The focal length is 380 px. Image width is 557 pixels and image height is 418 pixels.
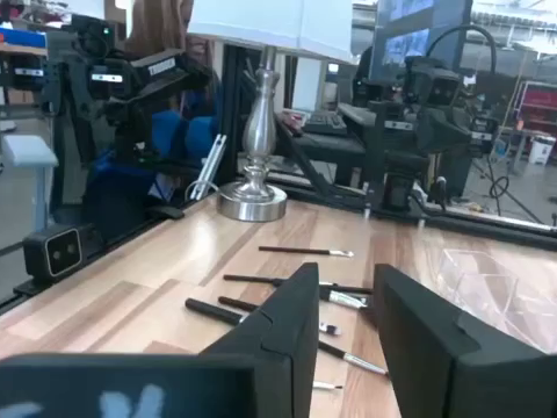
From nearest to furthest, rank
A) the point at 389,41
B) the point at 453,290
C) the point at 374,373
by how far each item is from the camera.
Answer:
the point at 374,373
the point at 453,290
the point at 389,41

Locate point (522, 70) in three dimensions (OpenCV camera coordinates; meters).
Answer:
(2.784, -1.583, 4.035)

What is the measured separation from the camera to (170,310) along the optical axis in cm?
39.2

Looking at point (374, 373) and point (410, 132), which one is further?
point (410, 132)

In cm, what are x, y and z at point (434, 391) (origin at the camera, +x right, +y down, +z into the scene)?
(2.8, 3.2, 6.4)

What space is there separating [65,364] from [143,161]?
89.3cm

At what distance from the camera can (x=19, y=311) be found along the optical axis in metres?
0.369

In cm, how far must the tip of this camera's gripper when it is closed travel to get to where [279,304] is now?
3.6

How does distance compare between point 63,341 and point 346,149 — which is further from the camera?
point 346,149

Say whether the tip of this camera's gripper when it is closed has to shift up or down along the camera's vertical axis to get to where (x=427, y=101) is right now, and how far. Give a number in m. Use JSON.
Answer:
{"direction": "up", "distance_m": 0.180}

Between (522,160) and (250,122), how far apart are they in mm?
4637

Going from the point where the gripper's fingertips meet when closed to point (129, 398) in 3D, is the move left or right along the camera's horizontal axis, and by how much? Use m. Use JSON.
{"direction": "left", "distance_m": 0.035}

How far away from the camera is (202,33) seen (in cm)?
51.6

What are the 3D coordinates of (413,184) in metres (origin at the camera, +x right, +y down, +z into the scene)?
(0.265, -0.049, 0.715)

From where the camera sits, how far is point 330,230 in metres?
0.644

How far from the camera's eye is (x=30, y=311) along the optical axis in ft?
1.216

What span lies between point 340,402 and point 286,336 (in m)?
0.274

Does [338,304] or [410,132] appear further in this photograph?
[410,132]

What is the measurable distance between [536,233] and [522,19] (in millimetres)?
4498

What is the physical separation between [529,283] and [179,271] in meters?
0.503

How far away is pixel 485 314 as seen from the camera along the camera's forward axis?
1.446ft

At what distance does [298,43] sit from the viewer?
49.2cm

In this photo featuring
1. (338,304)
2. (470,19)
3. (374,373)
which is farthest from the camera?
(470,19)

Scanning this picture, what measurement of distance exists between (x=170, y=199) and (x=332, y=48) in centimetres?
45.1

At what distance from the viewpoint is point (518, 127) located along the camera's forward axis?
4049 mm

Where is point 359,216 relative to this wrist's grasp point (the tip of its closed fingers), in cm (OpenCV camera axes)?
(14.0, -0.4, 62.4)

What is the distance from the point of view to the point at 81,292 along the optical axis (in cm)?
40.8
